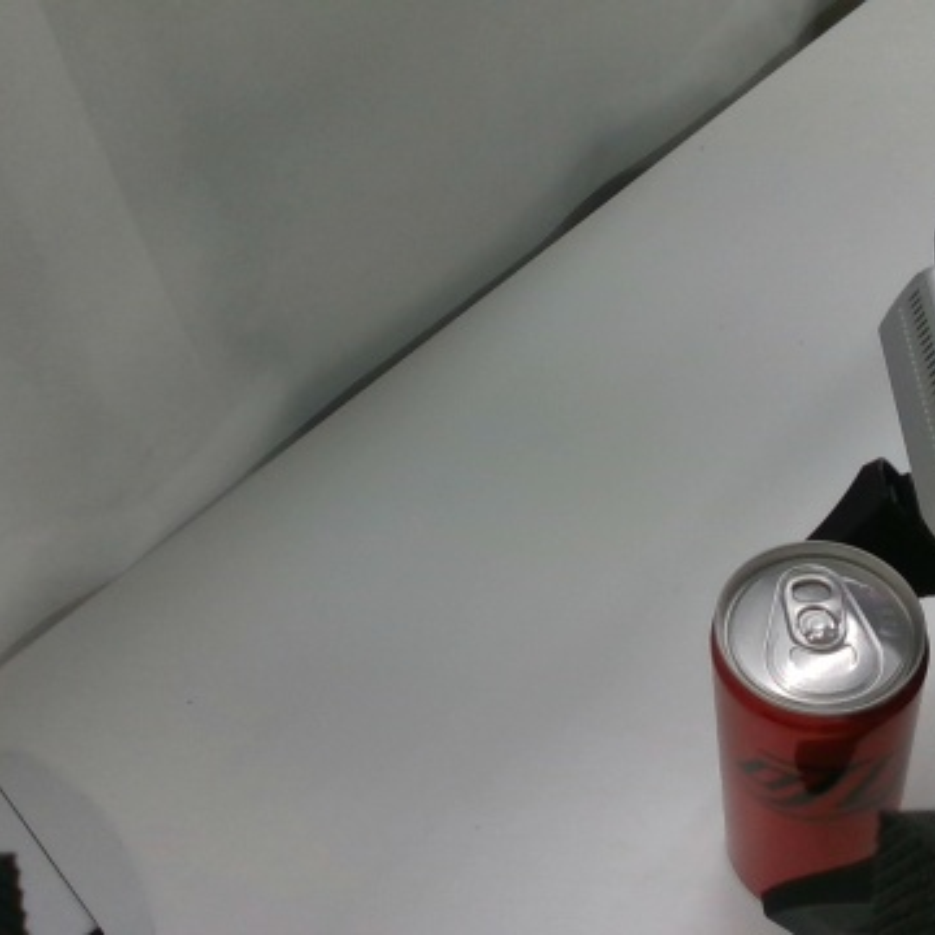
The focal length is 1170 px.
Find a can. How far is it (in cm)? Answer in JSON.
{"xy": [816, 635], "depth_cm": 28.1}
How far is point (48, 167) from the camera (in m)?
0.410
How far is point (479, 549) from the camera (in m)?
0.495
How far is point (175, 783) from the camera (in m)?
0.469
